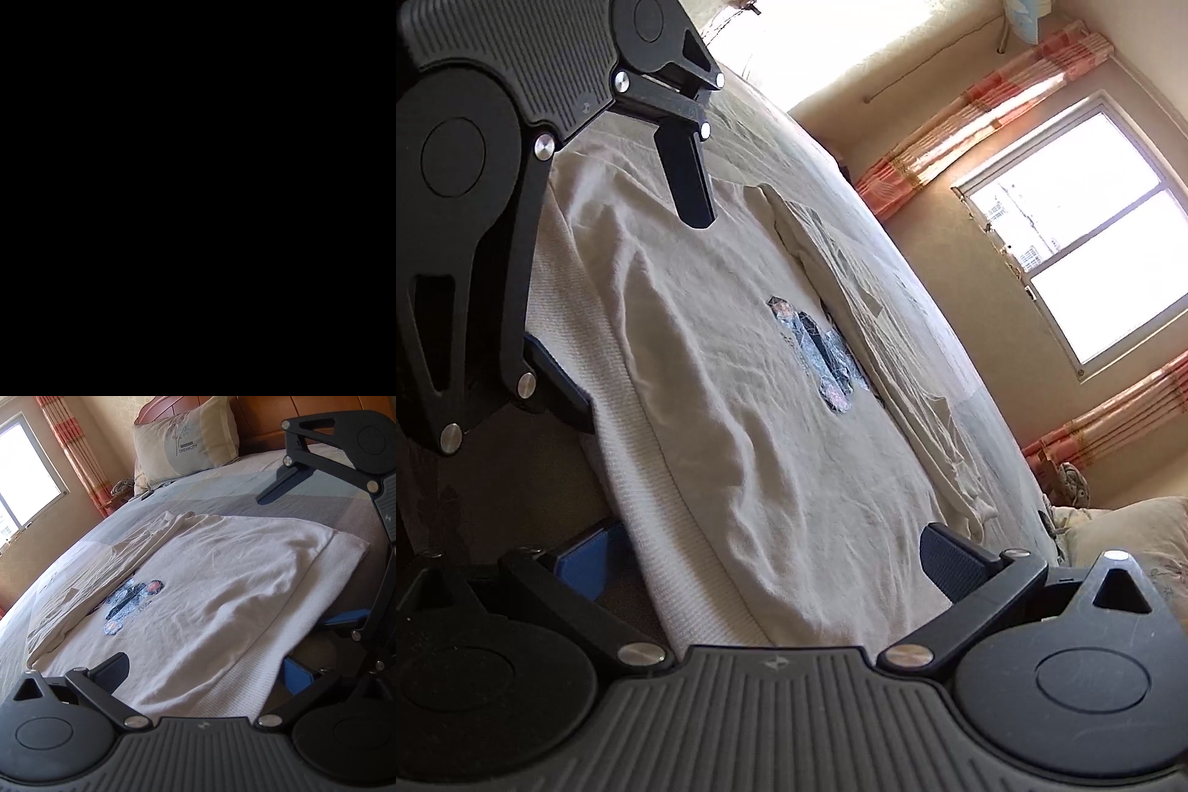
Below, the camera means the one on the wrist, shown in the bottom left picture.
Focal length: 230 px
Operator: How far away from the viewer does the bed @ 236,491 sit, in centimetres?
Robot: It's 49.0 cm away.
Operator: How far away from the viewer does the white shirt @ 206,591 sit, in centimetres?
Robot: It's 25.1 cm away.
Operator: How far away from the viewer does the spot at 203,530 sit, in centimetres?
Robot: It's 37.4 cm away.
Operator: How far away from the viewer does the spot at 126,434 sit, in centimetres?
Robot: It's 175.5 cm away.
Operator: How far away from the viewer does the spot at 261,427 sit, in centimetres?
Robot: It's 74.2 cm away.
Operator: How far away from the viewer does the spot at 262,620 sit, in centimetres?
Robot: It's 18.2 cm away.
